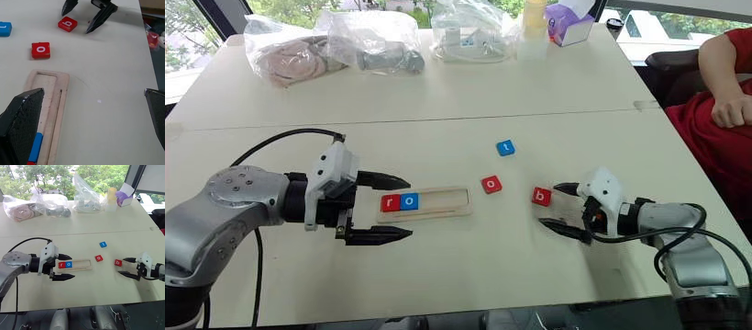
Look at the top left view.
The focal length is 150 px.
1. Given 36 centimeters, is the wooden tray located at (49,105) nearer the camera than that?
yes
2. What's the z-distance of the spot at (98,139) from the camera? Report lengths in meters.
Looks like 0.184 meters.
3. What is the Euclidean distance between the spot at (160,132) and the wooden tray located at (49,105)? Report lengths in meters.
My estimate is 0.147 meters.
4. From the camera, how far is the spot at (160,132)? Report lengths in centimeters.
I'd estimate 8.3 centimeters.
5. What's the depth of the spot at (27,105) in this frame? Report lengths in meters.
The camera is 0.075 meters from the spot at (27,105).
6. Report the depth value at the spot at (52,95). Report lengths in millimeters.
About 209 millimeters from the camera.
